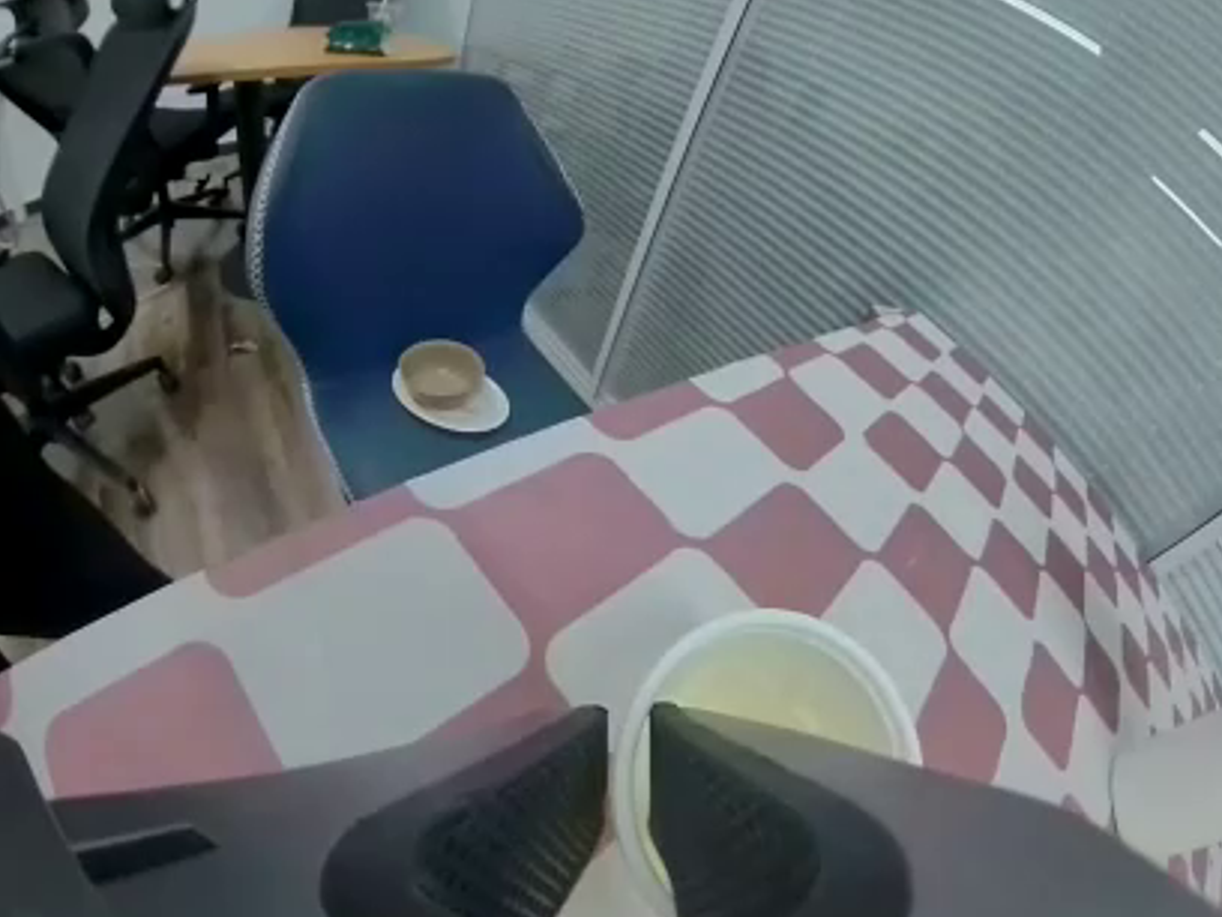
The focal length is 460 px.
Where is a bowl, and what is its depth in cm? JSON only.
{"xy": [441, 373], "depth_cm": 66.7}
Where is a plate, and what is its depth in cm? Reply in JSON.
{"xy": [486, 409], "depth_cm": 66.6}
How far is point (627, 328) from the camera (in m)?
1.206
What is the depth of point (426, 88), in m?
0.452
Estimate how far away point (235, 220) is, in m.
1.477
